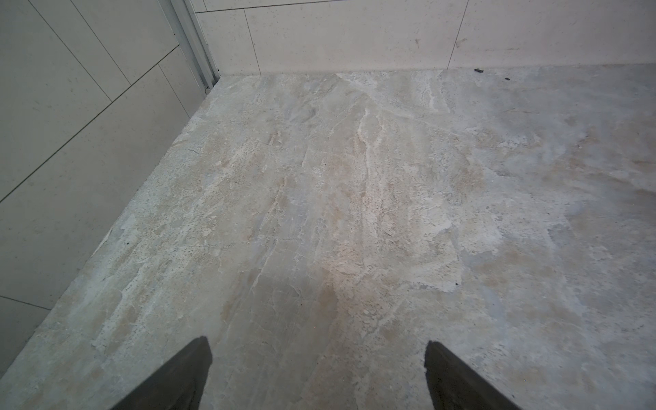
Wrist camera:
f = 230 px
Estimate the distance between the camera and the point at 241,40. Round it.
About 36 centimeters
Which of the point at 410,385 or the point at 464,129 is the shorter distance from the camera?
The point at 410,385
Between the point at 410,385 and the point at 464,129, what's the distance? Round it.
About 24 centimeters
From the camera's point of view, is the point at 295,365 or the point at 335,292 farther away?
The point at 335,292
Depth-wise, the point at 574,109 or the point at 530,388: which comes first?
The point at 530,388
